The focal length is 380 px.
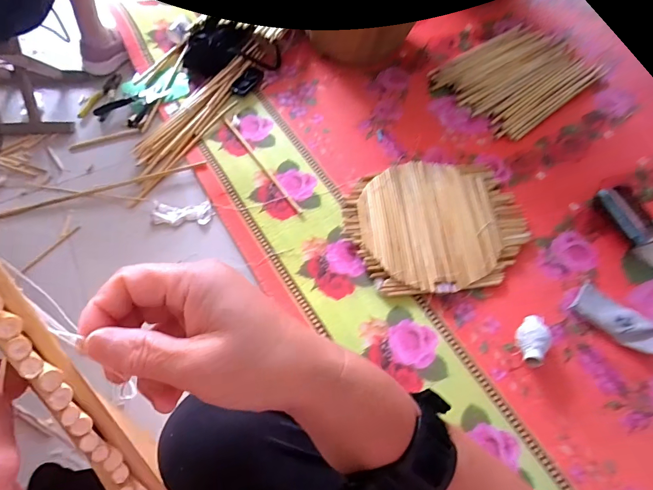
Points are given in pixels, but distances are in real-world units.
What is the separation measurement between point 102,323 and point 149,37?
1.236 m

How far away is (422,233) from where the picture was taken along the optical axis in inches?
33.09

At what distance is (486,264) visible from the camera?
80.9cm

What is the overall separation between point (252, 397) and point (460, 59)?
1.239m

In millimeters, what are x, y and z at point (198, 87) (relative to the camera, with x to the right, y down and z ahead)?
(-364, -447, 1069)

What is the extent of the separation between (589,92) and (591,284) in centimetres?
64.1

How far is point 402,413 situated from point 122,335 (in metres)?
0.156

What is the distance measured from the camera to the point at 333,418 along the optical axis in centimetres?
20.3

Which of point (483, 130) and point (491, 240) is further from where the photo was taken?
point (483, 130)

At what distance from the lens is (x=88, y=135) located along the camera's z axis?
3.257ft

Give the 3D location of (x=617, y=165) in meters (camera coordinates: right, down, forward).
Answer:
(0.741, -0.203, 0.961)

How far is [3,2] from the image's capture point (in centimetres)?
72.6

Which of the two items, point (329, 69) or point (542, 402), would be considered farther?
point (329, 69)

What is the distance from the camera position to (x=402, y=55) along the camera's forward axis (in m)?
1.160

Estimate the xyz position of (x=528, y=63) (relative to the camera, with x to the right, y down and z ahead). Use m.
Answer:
(0.616, -0.554, 1.150)

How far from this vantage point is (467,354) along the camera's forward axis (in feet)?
2.427

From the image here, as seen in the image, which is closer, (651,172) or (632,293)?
(632,293)

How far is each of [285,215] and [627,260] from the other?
30.34 inches

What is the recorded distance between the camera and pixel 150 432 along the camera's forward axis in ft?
1.011

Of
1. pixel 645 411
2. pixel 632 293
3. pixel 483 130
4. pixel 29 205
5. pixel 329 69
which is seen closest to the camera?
pixel 645 411

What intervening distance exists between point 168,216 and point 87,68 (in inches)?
22.67

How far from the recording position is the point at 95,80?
1068 mm

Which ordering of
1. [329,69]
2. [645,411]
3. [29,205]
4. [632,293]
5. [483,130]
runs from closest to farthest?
1. [645,411]
2. [632,293]
3. [29,205]
4. [483,130]
5. [329,69]
